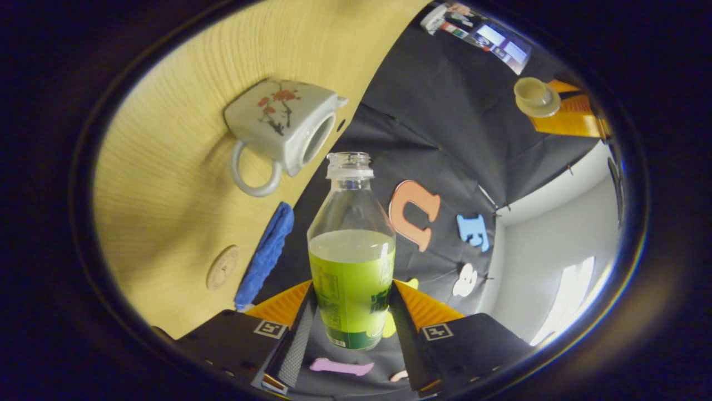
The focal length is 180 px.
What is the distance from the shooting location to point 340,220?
112 millimetres

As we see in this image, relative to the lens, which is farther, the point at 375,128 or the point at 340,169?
the point at 375,128

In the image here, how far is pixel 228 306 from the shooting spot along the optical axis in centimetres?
31.5

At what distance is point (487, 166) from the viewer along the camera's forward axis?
0.979 m

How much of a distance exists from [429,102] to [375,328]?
959 millimetres

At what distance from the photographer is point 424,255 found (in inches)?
32.23

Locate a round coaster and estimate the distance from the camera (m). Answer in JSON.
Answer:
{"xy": [223, 267], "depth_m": 0.245}

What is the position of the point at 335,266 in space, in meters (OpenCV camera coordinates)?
(-0.014, 0.042, 0.101)

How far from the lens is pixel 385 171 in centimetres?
83.3

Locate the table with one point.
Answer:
(167, 167)

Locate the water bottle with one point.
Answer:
(352, 267)

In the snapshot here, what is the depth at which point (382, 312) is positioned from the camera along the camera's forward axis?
0.371ft

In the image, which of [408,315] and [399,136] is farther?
[399,136]

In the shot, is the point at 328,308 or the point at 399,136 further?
the point at 399,136

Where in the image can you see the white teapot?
(283, 131)

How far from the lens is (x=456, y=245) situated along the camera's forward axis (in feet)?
3.125

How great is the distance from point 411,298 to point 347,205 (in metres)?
0.087

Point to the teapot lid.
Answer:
(537, 96)

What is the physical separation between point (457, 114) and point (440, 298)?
1124 millimetres

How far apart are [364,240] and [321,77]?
0.286m

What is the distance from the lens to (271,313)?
0.258ft

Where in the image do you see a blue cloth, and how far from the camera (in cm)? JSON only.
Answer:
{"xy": [265, 255], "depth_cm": 43.7}

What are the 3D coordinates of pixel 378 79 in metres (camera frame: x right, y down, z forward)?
(0.095, -0.670, 0.644)
